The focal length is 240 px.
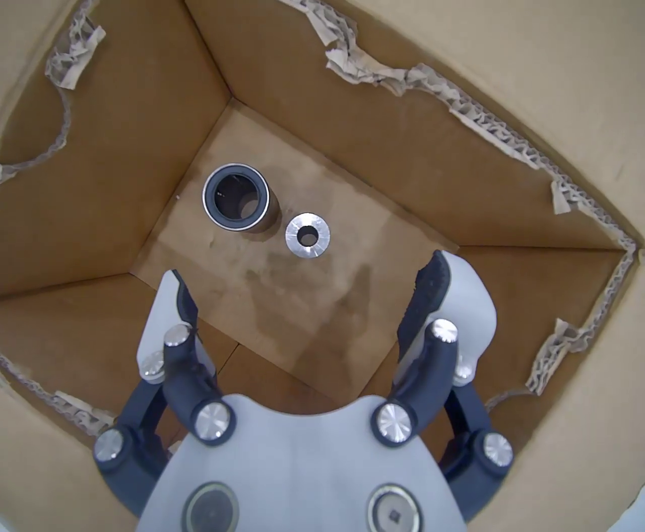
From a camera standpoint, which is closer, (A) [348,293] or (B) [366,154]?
(B) [366,154]

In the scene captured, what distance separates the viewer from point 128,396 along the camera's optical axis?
5.27 inches

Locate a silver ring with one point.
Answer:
(307, 235)

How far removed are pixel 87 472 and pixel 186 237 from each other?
0.19m

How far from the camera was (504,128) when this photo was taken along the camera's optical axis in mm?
99

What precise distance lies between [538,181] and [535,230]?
0.05 meters

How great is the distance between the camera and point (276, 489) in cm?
4.6

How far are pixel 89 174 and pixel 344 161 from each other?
0.20 meters

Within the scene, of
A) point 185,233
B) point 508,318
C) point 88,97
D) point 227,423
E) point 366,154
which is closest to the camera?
point 227,423

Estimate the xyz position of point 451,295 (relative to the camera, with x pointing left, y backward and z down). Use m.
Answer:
(-0.047, -0.079, 0.014)

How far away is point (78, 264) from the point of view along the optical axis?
0.599 feet

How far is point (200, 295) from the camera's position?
25.2cm

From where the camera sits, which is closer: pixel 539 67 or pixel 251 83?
pixel 539 67

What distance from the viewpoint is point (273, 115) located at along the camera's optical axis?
0.742 feet

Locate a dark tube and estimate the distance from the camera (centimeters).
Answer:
(236, 195), 21.8 centimeters

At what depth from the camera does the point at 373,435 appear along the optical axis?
0.06 metres

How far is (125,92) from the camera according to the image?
0.465ft

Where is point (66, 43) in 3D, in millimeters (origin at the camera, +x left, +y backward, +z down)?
(117, -100, -102)

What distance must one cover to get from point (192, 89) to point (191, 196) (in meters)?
0.10
